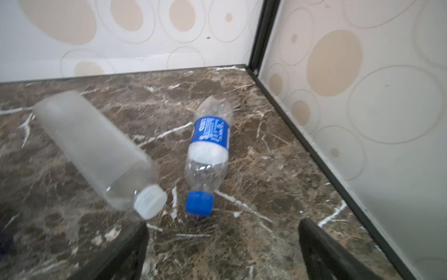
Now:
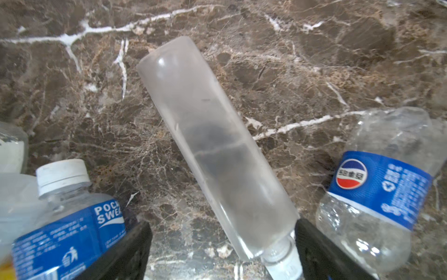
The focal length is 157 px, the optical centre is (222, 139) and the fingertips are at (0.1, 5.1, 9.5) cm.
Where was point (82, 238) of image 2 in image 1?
out of view
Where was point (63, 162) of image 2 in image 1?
out of view
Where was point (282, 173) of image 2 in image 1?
[163, 160]
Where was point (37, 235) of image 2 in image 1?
out of view
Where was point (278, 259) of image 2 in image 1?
[137, 193]
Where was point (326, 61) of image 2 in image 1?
[185, 99]
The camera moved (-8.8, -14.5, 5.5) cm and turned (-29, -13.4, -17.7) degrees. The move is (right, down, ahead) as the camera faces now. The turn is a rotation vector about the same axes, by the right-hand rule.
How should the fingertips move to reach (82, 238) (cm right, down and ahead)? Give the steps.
Match in image 1: out of view, so can't triangulate
Depth: about 11.1 cm
Right of the camera: about -10.0 cm
Down from the camera: about 6.6 cm
Offset = (right, down, depth) - fingertips = (-10.0, 6.6, 11.1) - (0.1, 5.1, 9.5) = (-10.1, 1.5, 1.6) cm
Would the fingertips close on that exact spot? no
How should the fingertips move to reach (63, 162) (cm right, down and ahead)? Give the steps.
Match in image 1: out of view, so can't triangulate
Depth: about 13.2 cm
Right of the camera = (x - centre x) * depth / focal length = (63 - 222) * 13.2 / 157 = -13.4 cm
Down from the camera = (y - centre y) * depth / focal length = (162 - 139) * 13.2 / 157 = 1.9 cm
Offset = (right, down, depth) - fingertips = (-13.4, 1.9, 13.2) - (0.1, 5.1, 9.5) = (-13.5, -3.2, 3.7) cm
Would the fingertips close on that exact spot? no
